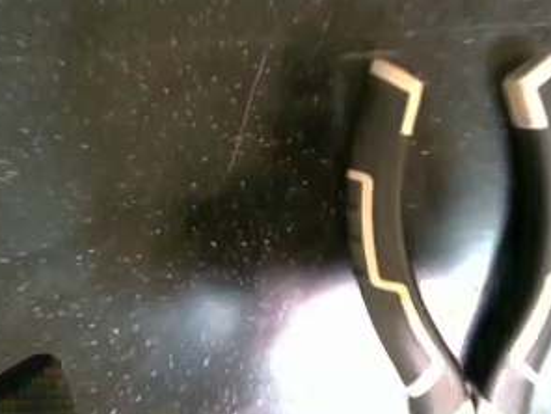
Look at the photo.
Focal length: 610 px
[request] Can you tell how far pixel (105, 362) is from the camera? No need to be exact.
[reply] 16 cm
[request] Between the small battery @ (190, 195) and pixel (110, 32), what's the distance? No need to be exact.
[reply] small battery not visible
[request] What's the range from the camera to the pliers @ (382, 243)? No need to be exact.
[reply] 14 cm
